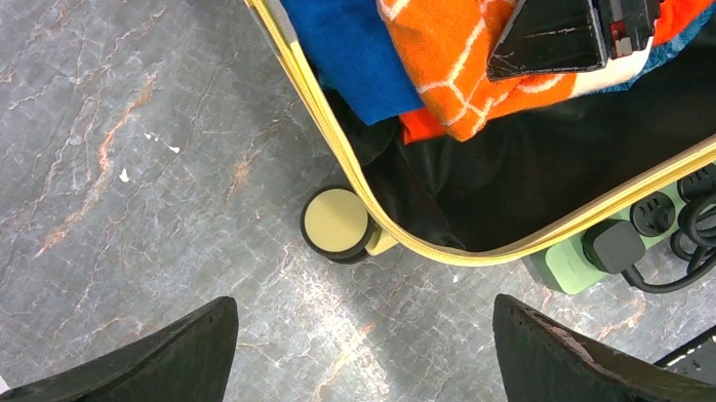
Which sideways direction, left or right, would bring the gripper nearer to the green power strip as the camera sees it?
right

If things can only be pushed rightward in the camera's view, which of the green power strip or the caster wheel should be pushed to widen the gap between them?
the green power strip

